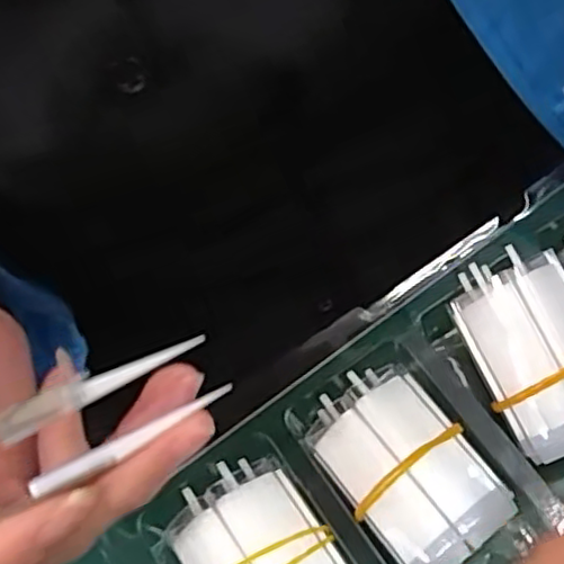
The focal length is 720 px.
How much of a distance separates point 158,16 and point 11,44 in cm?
3.8

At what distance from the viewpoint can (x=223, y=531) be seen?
8.02 inches

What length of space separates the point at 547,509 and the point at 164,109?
0.158m

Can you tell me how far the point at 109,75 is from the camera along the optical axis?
0.656 ft

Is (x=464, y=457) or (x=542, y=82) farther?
(x=542, y=82)

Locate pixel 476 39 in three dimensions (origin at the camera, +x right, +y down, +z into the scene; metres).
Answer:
(0.062, -0.076, 0.222)

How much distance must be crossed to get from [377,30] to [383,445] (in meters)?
0.119

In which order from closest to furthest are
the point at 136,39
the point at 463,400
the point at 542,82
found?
the point at 136,39
the point at 463,400
the point at 542,82

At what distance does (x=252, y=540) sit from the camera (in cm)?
20.1

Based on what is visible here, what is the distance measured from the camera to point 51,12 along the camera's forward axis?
19.8 centimetres

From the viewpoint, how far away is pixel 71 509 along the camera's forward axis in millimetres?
144

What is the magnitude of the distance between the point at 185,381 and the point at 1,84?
0.304 feet

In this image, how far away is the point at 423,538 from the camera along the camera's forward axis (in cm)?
19.8

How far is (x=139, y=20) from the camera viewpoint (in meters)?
0.195

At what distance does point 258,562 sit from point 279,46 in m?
0.140

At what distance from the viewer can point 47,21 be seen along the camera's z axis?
198mm

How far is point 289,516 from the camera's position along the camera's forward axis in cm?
20.5

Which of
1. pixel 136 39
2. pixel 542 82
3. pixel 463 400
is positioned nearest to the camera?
pixel 136 39

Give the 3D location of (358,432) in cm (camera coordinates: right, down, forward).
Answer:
(2.3, 4.5, 21.1)

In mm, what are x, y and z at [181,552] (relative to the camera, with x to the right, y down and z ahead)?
(-27, 77, 209)

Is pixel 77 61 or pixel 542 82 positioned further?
pixel 542 82

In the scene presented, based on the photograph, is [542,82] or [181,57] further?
[542,82]

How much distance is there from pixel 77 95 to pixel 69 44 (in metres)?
0.012
